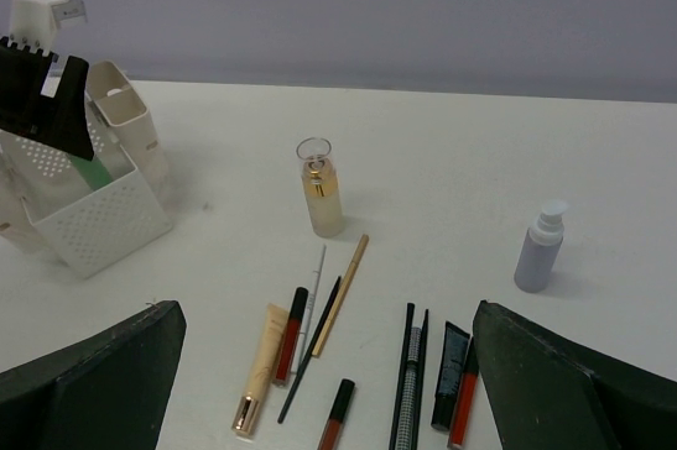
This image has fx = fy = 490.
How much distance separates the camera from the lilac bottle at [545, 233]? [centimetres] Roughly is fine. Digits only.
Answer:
42
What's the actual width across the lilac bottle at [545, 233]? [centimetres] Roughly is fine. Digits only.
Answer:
3
